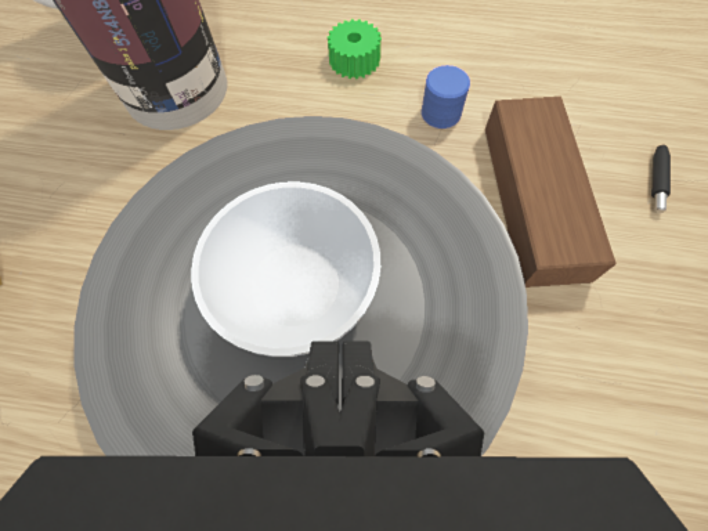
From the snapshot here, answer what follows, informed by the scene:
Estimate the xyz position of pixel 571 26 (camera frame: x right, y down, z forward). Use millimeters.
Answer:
(148, -162, 304)

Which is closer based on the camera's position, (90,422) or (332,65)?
(90,422)

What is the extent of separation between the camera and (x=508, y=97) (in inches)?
11.04

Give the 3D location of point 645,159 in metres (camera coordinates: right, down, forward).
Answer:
(0.169, -0.061, 0.259)

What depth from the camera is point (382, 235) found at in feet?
0.78

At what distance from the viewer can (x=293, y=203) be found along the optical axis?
22.4cm

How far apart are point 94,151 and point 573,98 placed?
0.971 ft

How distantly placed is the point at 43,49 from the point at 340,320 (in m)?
0.29

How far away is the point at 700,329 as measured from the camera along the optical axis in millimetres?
219

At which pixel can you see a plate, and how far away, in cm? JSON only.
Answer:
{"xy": [411, 321], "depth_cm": 22.0}

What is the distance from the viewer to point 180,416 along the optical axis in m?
0.20

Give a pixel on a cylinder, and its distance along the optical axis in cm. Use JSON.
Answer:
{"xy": [444, 96], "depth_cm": 24.7}

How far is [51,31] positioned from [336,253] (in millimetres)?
272

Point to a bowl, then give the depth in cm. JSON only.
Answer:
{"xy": [285, 268], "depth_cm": 22.8}

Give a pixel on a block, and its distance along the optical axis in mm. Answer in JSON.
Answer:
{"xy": [546, 194], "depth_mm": 221}

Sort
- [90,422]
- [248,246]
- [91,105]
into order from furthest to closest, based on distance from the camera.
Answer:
[91,105] > [248,246] > [90,422]

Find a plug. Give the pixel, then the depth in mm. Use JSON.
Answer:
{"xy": [661, 177], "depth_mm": 245}

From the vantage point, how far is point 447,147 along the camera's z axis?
26.6cm

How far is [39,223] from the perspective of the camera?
0.25 metres

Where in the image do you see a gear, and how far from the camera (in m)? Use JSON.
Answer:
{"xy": [354, 49], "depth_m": 0.276}

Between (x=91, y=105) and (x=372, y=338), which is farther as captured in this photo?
(x=91, y=105)

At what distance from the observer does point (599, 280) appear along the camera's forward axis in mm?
230
